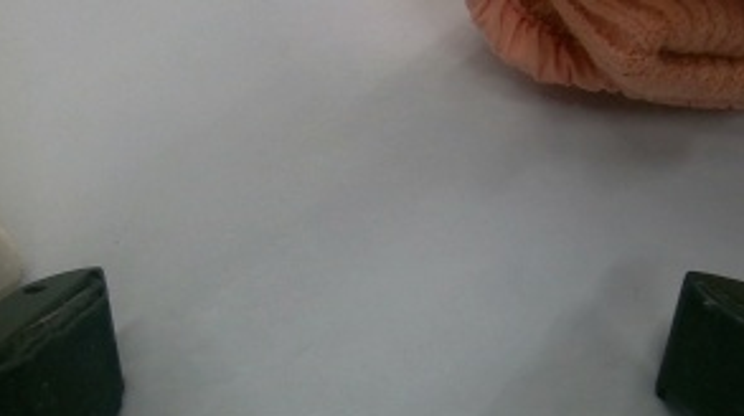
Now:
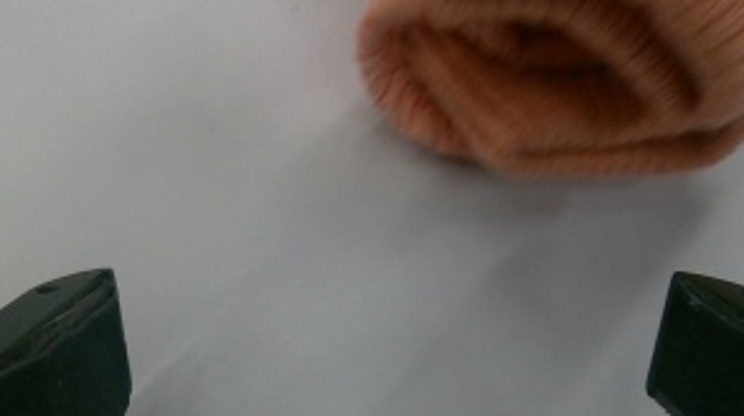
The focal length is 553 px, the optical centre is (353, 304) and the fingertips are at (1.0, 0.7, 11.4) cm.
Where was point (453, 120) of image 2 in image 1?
[571, 26]
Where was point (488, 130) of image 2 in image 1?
[624, 22]
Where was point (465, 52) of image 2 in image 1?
out of view
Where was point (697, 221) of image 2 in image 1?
out of view
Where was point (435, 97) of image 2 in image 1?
[549, 8]
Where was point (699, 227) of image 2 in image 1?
out of view
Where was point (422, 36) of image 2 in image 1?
out of view
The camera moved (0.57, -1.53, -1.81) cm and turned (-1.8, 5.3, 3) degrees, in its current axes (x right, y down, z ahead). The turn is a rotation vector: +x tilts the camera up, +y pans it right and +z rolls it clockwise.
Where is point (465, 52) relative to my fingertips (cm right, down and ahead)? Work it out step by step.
In image 1: out of view, so can't triangulate
Depth by eye ~ 12.0 cm
Right of the camera = (x - centre x) * depth / focal length = (465 - 353) * 12.0 / 553 = 2.4 cm
Down from the camera = (y - centre y) * depth / focal length = (52 - 304) * 12.0 / 553 = -5.5 cm
Offset = (right, down, depth) - fingertips = (2.4, -5.5, 12.0) - (1.0, 0.7, 11.4) = (1.4, -6.2, 0.6) cm
Between the fingers? no
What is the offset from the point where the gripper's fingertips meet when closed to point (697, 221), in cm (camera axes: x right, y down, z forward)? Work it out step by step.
In image 1: out of view, so can't triangulate
Depth by eye ~ 14.8 cm
Right of the camera = (x - centre x) * depth / focal length = (697 - 353) * 14.8 / 553 = 9.2 cm
Down from the camera = (y - centre y) * depth / focal length = (221 - 304) * 14.8 / 553 = -2.2 cm
Offset = (right, down, depth) - fingertips = (9.2, -2.2, 14.8) - (1.0, 0.7, 11.4) = (8.2, -2.9, 3.4) cm
Between the fingers? no
